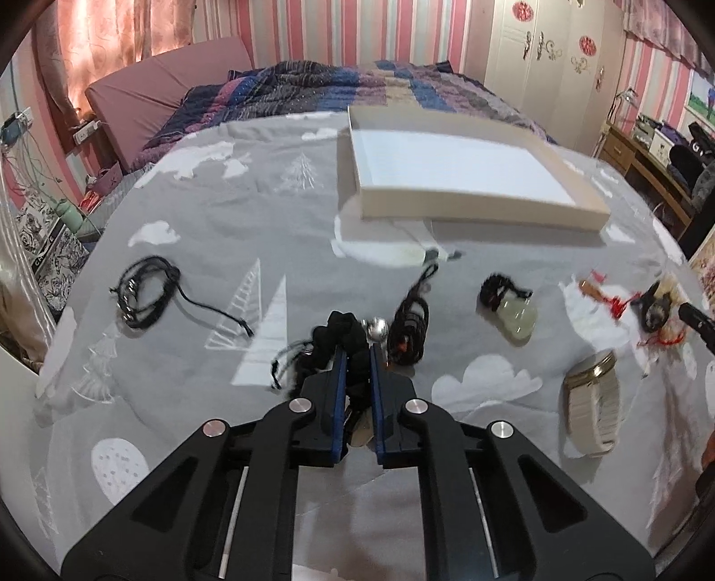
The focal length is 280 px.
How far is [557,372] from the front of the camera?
0.518ft

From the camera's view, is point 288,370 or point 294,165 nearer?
point 288,370

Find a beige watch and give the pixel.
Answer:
[591,407]

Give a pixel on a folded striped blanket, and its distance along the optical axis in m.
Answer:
[339, 88], 1.256 m

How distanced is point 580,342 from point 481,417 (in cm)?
11.6

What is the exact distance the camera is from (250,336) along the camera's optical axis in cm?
17.2

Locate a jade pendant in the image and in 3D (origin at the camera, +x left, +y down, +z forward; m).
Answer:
(515, 317), at (-0.115, 0.021, 0.180)

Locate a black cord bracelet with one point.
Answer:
(144, 290)

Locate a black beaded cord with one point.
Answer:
(408, 331)

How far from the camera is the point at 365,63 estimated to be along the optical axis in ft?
6.662

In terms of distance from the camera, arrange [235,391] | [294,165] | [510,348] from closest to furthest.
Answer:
[235,391], [510,348], [294,165]

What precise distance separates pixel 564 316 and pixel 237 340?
254 millimetres

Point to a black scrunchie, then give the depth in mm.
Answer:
(344, 335), 127 mm

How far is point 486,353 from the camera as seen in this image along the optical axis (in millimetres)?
170

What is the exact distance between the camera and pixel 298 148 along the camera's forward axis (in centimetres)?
32.6

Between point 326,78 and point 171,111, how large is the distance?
3.195ft

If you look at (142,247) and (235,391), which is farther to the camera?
(142,247)

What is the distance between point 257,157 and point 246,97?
136.2cm

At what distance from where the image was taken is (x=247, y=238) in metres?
0.225

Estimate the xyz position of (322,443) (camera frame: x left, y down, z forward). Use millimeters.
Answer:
(9, 40, 65)

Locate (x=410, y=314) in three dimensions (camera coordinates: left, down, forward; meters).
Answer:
(-0.033, 0.015, 0.169)

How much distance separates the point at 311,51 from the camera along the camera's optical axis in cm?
196.2

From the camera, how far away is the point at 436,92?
1267 mm
